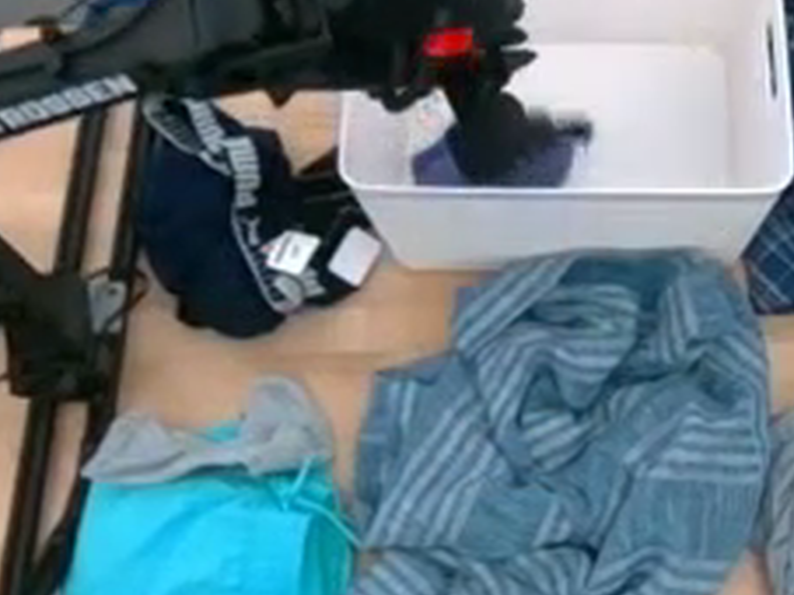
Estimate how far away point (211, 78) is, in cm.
64.1
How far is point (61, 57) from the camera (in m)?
0.639
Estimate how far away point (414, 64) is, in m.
0.722
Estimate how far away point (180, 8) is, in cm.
63.6
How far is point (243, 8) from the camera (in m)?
0.632
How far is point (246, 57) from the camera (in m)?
0.627
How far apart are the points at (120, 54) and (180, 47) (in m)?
0.039
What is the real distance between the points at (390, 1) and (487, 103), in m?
0.122
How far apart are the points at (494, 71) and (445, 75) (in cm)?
3.5
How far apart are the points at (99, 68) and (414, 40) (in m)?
0.188
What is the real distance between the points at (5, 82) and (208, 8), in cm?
12.5
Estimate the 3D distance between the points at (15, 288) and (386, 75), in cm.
34.8
